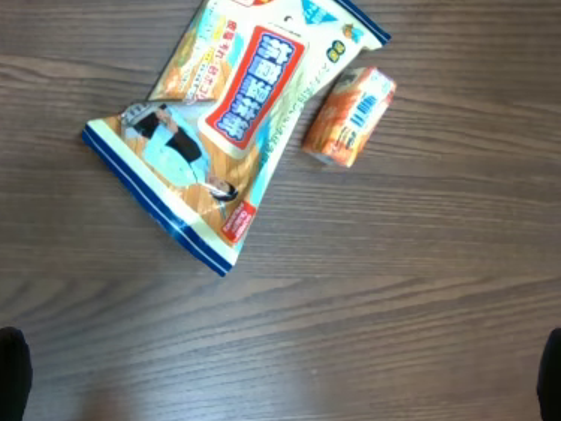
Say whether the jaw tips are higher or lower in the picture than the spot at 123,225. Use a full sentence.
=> The jaw tips are lower in the picture.
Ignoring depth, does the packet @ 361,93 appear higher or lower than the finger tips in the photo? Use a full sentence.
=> In the photo, the packet @ 361,93 appears higher than the finger tips.
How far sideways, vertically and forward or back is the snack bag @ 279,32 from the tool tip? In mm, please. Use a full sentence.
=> The arm brings its fingertips to the snack bag @ 279,32 by translating the gripper 3 mm to the right, 16 mm up and 298 mm forward.
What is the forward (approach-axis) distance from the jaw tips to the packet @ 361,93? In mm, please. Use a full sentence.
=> For the fingertips to be even with the packet @ 361,93, the arm must advance 281 mm.
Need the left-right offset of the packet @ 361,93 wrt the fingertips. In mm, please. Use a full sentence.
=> To line the gripper up with the packet @ 361,93, it needs to move 63 mm to the right.
